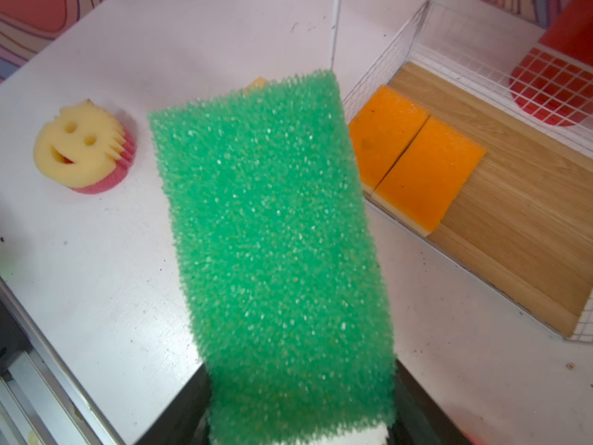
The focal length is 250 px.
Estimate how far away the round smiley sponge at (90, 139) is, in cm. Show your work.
True size ~ 9.7 cm
Endpoints: (63, 185), (108, 112)
Apparent size = sqrt((108 - 63)**2 + (185 - 112)**2) = 86 px
Distance = focal length * true size / apparent size = 250 * 9.7 / 86 = 28.2 cm
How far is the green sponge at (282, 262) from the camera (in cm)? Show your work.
True size ~ 6.4 cm
Endpoints: (182, 282), (373, 245)
Apparent size = sqrt((373 - 182)**2 + (282 - 245)**2) = 195 px
Distance = focal length * true size / apparent size = 250 * 6.4 / 195 = 8.2 cm
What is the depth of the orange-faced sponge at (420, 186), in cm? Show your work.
True size ~ 11.8 cm
Endpoints: (398, 218), (459, 133)
Apparent size = sqrt((459 - 398)**2 + (218 - 133)**2) = 105 px
Distance = focal length * true size / apparent size = 250 * 11.8 / 105 = 28.1 cm
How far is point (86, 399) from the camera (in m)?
0.254
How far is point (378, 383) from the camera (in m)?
0.078
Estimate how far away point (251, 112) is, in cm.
8.6
